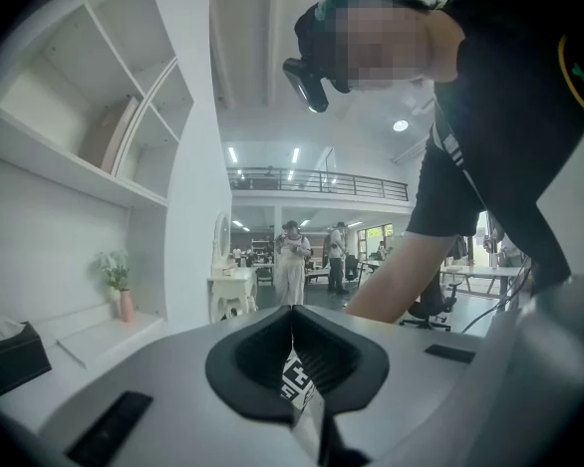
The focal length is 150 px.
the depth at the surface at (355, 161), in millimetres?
5465 mm
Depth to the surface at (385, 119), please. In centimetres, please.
449.0 cm
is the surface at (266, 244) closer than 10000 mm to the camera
Yes
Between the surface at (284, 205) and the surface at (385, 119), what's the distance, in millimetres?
5237 mm
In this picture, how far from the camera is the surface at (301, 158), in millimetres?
5645 mm
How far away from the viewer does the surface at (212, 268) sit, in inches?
69.9 in
